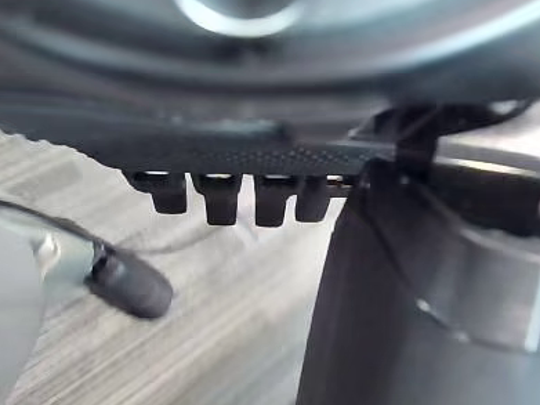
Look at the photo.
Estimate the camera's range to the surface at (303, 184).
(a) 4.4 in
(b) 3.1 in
a
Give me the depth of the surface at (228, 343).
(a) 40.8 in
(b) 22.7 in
b
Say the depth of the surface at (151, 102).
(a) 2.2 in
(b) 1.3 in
a
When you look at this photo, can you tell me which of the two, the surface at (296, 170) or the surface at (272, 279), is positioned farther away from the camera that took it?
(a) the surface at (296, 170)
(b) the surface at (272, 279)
b
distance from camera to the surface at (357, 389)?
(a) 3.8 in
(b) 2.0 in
b
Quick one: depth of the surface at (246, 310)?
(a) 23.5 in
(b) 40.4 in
a
